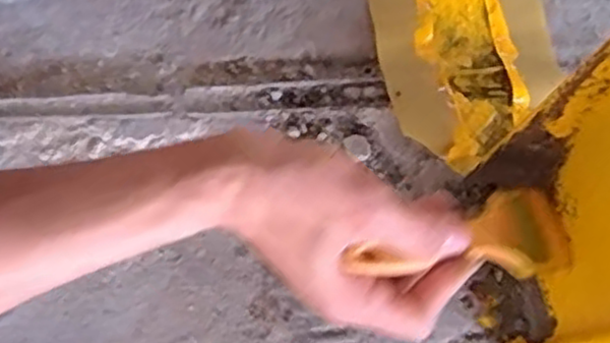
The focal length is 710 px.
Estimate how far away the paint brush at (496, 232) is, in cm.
36.6
